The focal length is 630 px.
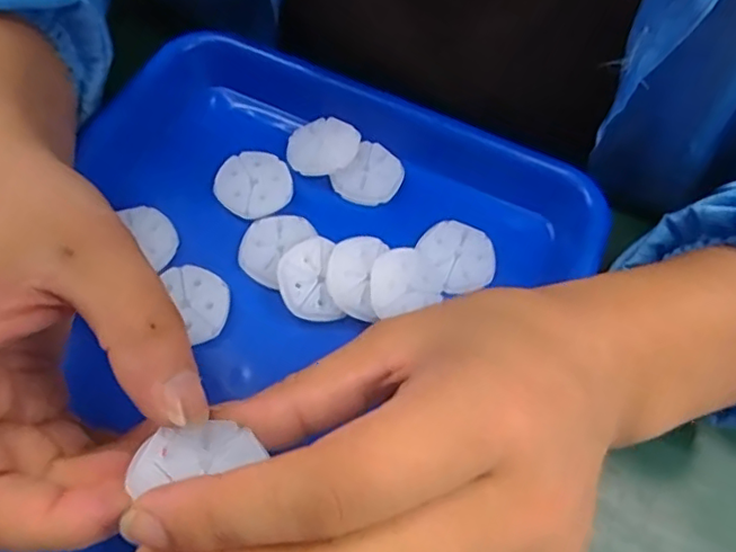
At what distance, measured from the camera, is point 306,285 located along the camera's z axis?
0.286 metres

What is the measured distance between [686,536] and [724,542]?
0.55 inches

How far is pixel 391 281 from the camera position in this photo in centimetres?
28.5

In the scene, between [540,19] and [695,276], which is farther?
[540,19]

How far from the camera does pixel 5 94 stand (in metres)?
0.225

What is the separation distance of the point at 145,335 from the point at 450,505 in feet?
0.296

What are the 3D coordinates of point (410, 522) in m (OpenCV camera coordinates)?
(0.010, 0.056, 0.144)

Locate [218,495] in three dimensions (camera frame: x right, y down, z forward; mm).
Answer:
(-34, 49, 141)

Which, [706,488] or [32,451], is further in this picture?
[706,488]

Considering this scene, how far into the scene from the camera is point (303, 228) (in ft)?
1.001

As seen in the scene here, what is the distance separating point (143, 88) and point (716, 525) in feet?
1.114

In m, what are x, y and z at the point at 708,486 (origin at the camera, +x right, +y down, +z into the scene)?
(0.152, 0.094, 0.289)

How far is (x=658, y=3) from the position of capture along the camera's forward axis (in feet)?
0.772

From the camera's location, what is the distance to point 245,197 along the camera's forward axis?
0.313 metres

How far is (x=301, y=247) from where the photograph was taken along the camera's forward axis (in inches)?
11.40

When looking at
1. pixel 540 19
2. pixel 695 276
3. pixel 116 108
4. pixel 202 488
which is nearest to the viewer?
pixel 202 488

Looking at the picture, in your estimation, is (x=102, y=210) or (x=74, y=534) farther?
(x=102, y=210)

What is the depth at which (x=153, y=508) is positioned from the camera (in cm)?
14.5

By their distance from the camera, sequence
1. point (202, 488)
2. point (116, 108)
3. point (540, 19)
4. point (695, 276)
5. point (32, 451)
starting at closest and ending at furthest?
point (202, 488) → point (32, 451) → point (695, 276) → point (540, 19) → point (116, 108)

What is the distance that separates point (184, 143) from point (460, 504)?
0.881 feet

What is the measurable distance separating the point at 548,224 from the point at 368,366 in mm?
170

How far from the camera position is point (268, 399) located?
189 millimetres
